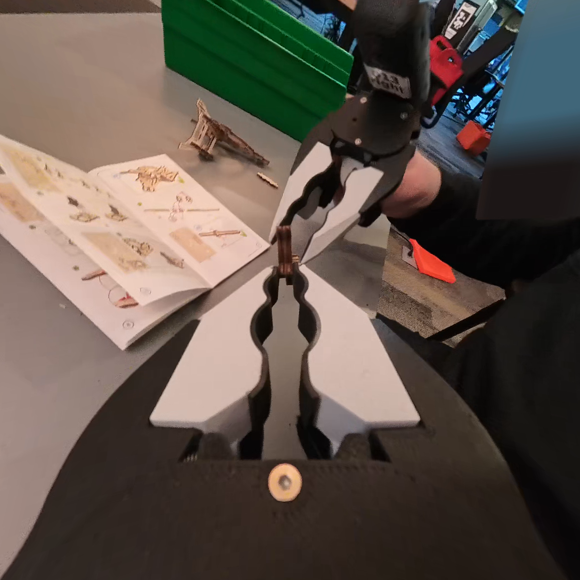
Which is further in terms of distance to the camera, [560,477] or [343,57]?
[343,57]

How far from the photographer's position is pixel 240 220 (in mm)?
305

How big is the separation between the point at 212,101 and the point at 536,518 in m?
0.561

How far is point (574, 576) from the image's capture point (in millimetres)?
116

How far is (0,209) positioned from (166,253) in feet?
0.356

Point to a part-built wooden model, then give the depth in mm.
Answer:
(216, 137), 334 mm

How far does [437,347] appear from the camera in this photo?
0.337m

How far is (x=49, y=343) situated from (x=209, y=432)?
176 mm

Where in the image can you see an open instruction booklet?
[115,231]

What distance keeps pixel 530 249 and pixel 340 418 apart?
38.2cm

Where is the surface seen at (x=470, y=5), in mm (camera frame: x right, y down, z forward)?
(1764, -2801, 2738)

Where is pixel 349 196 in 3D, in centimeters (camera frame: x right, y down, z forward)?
(5.1, -8.1, 23.7)

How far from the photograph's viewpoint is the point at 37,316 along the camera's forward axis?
17.7 cm

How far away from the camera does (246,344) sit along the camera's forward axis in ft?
0.275

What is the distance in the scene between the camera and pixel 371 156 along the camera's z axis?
0.239m

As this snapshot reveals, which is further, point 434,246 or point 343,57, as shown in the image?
point 343,57

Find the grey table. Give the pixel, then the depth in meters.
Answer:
(70, 78), 0.318 meters

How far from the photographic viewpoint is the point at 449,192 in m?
0.306

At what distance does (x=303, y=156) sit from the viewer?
10.09 inches

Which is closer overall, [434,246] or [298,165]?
[298,165]

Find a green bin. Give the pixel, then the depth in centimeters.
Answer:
[243, 51], 38.5 centimeters
